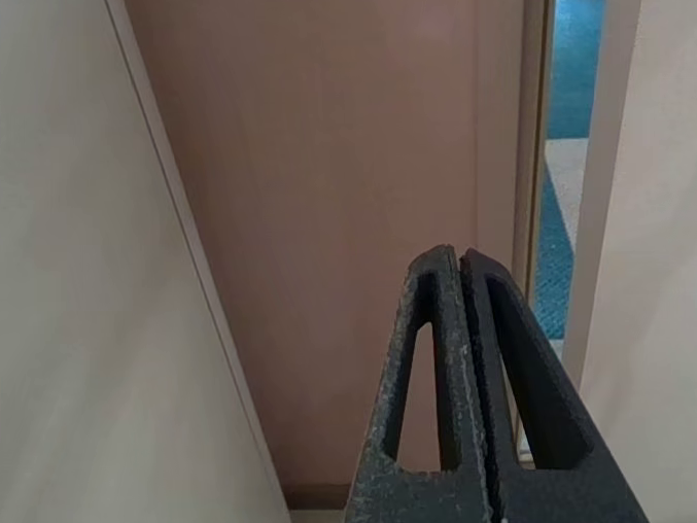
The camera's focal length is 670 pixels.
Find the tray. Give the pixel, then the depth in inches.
Not in the image
